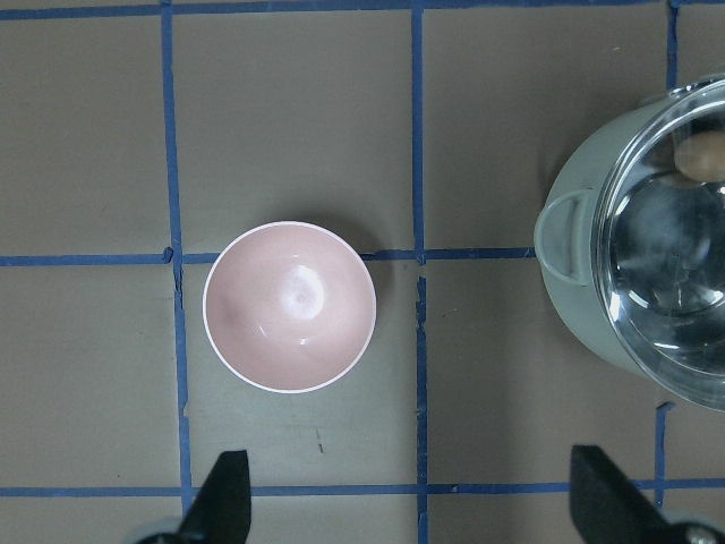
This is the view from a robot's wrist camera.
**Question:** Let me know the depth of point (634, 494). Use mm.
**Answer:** 118 mm

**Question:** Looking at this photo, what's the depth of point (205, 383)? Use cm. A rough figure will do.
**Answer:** 53 cm

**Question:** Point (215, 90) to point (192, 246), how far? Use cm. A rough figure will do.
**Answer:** 15 cm

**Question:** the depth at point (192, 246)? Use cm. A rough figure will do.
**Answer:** 52 cm

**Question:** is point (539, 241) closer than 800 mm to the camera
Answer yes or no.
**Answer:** yes

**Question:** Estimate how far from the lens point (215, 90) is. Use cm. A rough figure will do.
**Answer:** 51 cm

